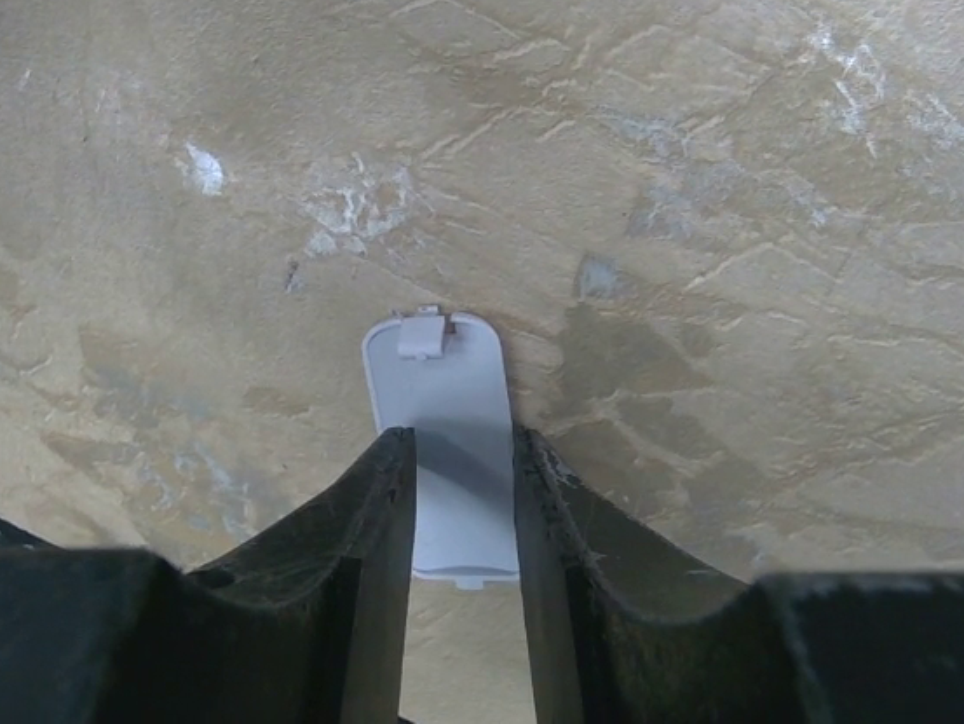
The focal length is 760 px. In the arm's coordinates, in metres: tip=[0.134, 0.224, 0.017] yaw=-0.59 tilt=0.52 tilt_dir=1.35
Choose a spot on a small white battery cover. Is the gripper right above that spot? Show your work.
Small white battery cover: at (436, 377)
Going straight down, the gripper lands at: (467, 439)
Error right in the picture: about -0.006 m
Error up in the picture: about 0.013 m
Picture right, in the arm's axes = (cos(yaw), sin(yaw)) = (cos(-0.59), sin(-0.59)) = (0.831, -0.556)
Picture up, in the arm's axes = (-sin(yaw), cos(yaw)) = (0.556, 0.831)
Move = error right * picture right + error up * picture up = -0.006 * (0.831, -0.556) + 0.013 * (0.556, 0.831) = (0.002, 0.014) m
Goal = tip + move = (0.134, 0.224) + (0.002, 0.014) = (0.136, 0.238) m
Distance to move = sqrt(0.002^2 + 0.014^2) = 0.014 m
Lined up (within 0.02 m)? 0.014 < 0.02, so yes
